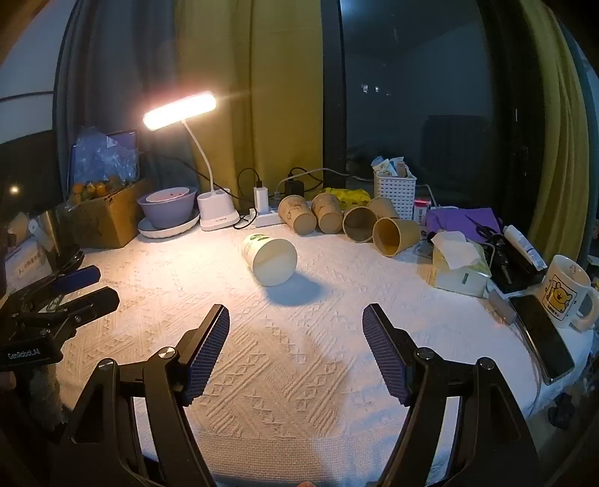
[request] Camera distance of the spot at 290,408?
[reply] Approx. 170 millimeters.
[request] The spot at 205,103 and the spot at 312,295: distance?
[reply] Approx. 397 millimeters.
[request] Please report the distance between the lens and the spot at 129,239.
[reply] Approx. 469 millimeters.
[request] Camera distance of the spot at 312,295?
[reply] Approx. 316 millimeters.
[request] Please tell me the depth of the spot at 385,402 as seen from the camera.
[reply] Approx. 164 millimeters.
